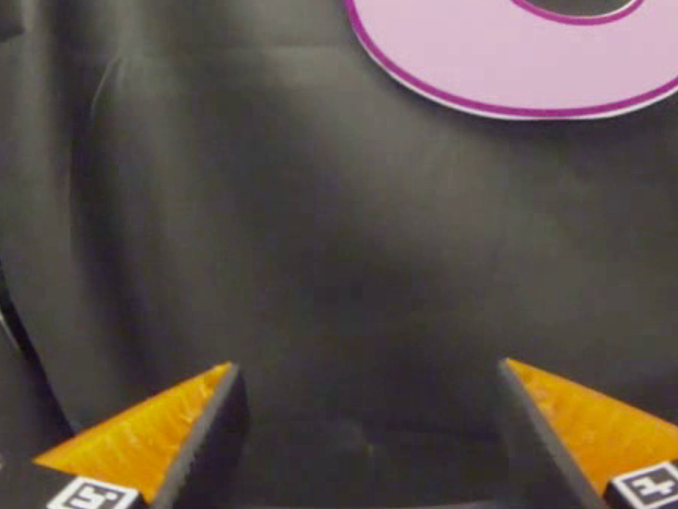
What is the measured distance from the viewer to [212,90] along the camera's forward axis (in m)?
0.308

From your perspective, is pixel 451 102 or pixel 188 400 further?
pixel 451 102

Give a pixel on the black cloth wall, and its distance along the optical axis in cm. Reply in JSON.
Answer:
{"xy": [241, 214], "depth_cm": 34.0}

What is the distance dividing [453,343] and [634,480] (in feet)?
0.949

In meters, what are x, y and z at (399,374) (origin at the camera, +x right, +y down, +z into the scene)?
(0.045, 0.107, 0.374)

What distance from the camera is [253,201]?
336 millimetres

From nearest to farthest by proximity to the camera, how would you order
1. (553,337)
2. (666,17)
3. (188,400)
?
(188,400)
(666,17)
(553,337)

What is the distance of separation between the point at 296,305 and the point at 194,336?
0.089 metres

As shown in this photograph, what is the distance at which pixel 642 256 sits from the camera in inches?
13.02

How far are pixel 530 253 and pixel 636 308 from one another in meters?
0.111

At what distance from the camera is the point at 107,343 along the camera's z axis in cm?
37.3

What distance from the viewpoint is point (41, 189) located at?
0.319 metres

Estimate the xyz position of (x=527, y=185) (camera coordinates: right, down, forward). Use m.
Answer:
(0.128, -0.051, 0.318)

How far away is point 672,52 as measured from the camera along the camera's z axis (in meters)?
0.266

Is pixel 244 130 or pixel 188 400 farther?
pixel 244 130

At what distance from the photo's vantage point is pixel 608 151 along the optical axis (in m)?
0.303

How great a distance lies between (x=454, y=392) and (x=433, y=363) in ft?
0.115

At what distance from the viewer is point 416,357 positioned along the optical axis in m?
0.369
